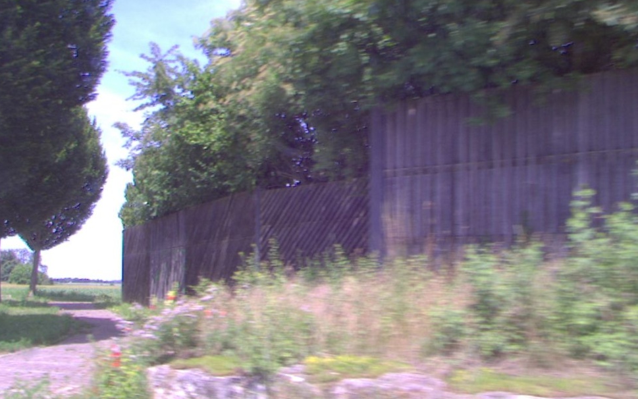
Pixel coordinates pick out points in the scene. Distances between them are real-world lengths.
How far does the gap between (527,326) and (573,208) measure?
1.65 m

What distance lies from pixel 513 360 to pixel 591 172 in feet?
7.21

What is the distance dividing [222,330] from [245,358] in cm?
50

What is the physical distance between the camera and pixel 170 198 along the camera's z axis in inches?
739

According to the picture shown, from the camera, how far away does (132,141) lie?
66.0 feet

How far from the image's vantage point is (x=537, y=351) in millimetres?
4257

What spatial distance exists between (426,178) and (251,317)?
2294 mm

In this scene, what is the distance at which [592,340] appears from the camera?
4319mm

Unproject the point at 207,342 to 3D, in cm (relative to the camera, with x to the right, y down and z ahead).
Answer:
(-103, 128, 597)

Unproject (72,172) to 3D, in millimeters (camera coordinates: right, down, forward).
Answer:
(-7635, -788, 20692)

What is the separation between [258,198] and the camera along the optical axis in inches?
544

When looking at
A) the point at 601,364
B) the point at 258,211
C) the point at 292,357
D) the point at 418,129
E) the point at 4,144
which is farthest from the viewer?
the point at 258,211

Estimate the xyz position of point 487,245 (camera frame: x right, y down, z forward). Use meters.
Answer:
(1.64, 0.43, 6.20)

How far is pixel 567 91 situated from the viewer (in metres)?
5.73

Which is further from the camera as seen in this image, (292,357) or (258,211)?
(258,211)

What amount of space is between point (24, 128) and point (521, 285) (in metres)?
9.85

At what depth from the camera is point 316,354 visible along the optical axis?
5.11 metres

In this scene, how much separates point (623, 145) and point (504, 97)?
118 centimetres

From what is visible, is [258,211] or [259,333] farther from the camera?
[258,211]

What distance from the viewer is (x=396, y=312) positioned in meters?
5.17

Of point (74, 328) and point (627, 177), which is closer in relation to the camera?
point (627, 177)

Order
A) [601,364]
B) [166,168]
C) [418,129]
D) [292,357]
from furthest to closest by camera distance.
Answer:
[166,168] → [418,129] → [292,357] → [601,364]

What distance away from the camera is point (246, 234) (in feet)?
47.3
